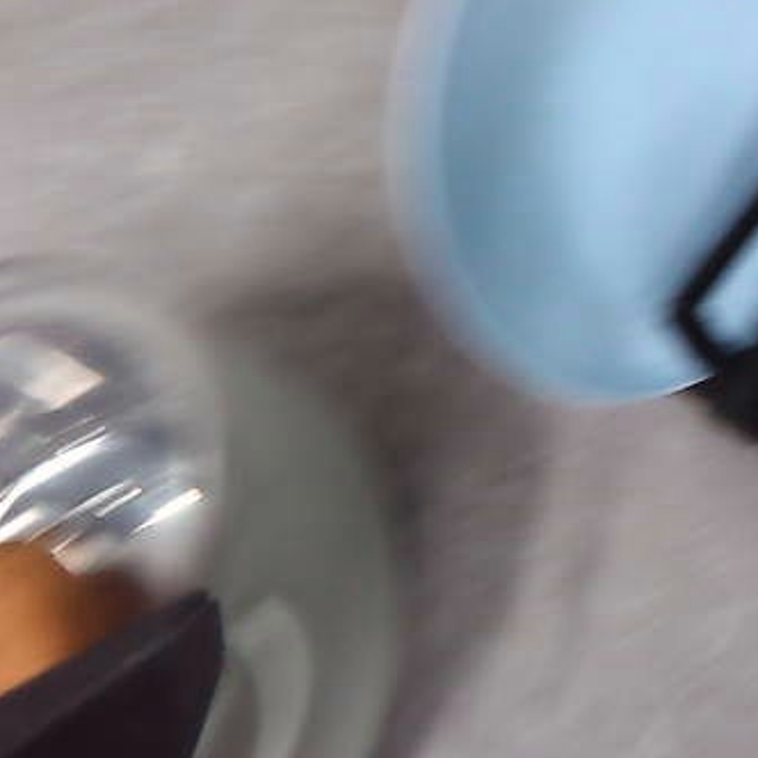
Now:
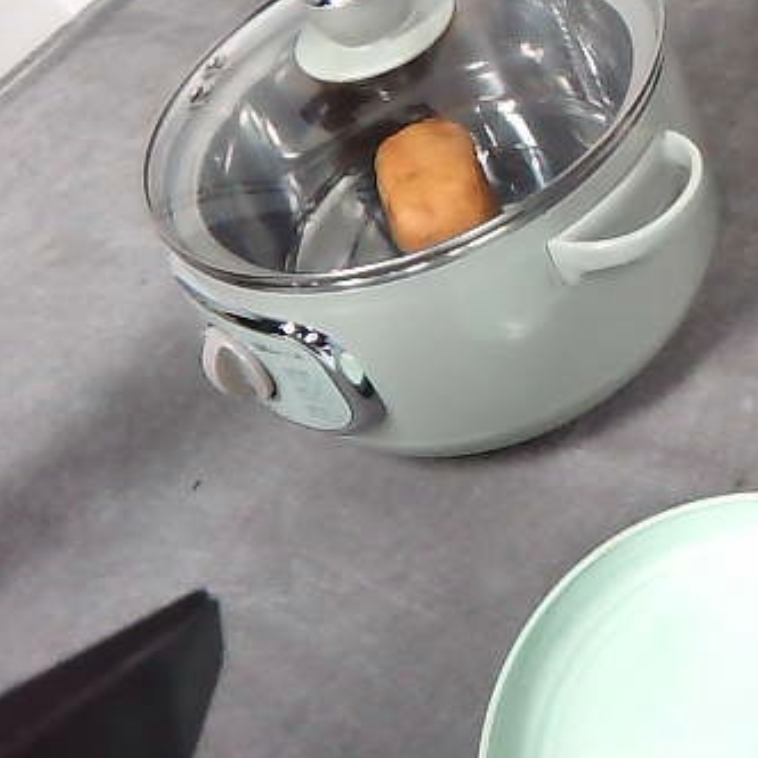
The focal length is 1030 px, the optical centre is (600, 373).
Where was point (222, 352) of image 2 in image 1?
out of view
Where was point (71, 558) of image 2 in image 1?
out of view
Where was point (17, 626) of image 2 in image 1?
out of view
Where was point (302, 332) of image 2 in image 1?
out of view
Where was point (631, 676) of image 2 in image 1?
out of view
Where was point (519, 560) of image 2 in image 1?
out of view
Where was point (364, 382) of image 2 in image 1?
out of view
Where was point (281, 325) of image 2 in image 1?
out of view
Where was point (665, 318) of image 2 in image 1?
out of view
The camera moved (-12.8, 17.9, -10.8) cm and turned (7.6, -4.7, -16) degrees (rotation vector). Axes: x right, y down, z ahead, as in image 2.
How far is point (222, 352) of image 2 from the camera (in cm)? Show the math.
Match in image 1: out of view, so can't triangulate
Depth by eye: about 43.4 cm
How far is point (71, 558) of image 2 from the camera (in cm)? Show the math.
Match in image 1: out of view, so can't triangulate
Depth by eye: about 52.0 cm
